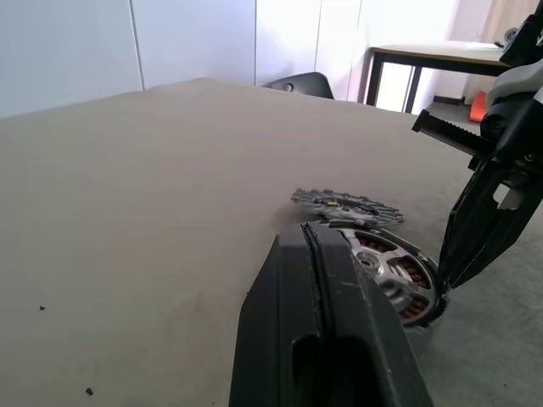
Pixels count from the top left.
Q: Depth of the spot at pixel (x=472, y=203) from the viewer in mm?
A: 182 millimetres
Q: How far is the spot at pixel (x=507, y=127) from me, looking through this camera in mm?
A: 172 millimetres
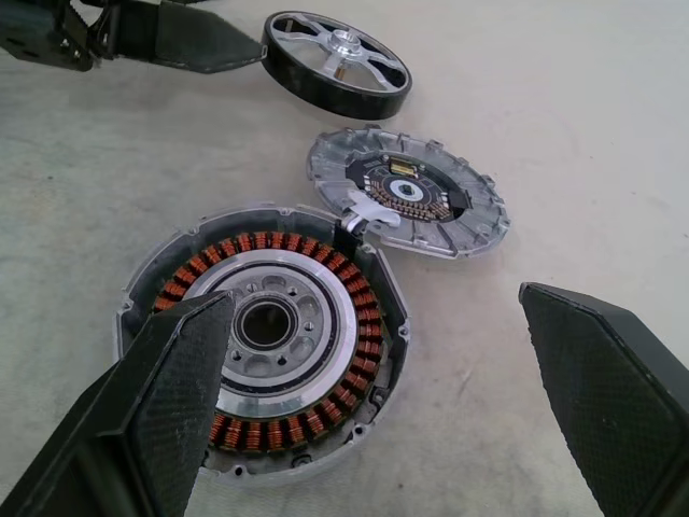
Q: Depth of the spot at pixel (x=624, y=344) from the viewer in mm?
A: 65 millimetres
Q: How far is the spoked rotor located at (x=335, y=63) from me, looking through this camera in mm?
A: 204 millimetres
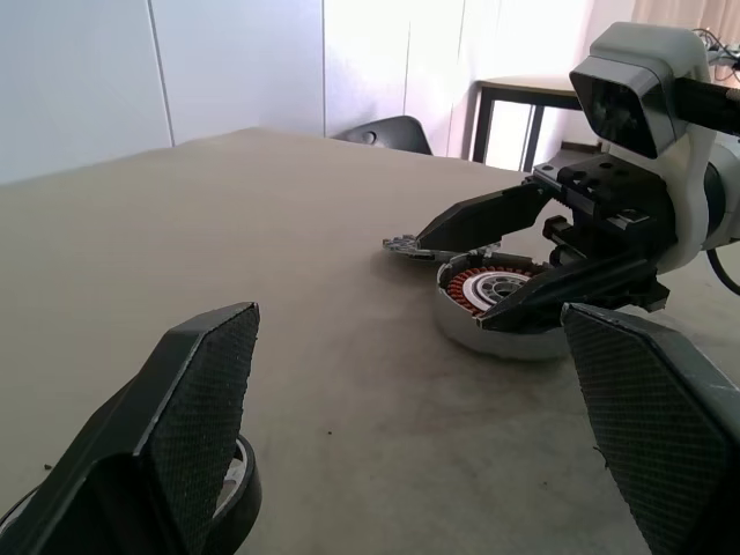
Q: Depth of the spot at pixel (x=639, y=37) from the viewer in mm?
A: 177 millimetres
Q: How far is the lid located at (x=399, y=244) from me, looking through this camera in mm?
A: 325 millimetres
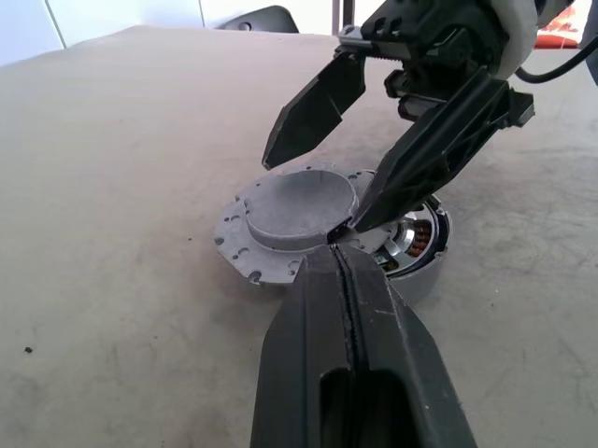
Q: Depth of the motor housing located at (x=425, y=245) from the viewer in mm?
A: 173 millimetres
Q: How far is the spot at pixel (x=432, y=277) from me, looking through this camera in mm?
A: 188 millimetres
